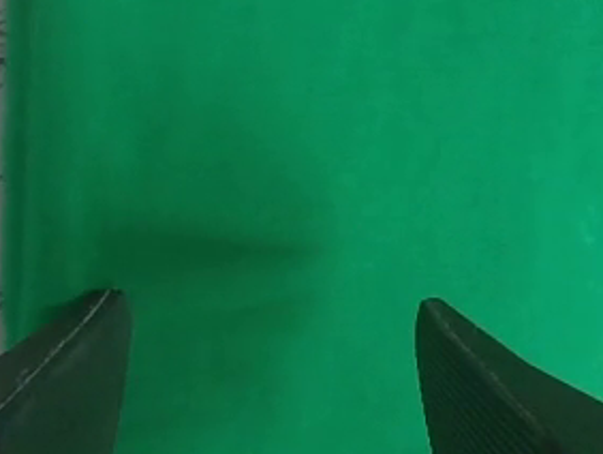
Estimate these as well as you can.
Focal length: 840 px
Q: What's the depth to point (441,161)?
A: 7.5 inches
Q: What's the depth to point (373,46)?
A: 6.5 inches
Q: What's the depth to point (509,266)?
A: 8.7 inches
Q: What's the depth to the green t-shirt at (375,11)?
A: 6.4 inches
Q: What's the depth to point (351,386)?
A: 7.7 inches
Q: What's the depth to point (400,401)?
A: 8.3 inches
